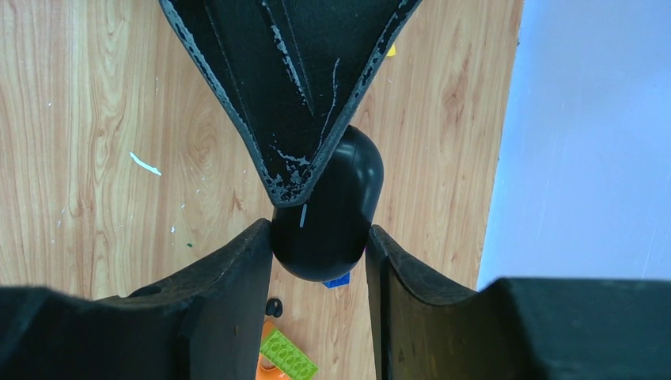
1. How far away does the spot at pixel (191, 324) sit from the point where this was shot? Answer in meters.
0.065 m
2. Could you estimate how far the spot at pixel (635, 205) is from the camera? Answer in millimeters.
495 mm
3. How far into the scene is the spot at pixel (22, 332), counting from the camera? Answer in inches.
1.3 in
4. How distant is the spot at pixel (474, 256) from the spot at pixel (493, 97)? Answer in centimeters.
30.2 cm
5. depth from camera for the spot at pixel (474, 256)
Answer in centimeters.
66.3 cm
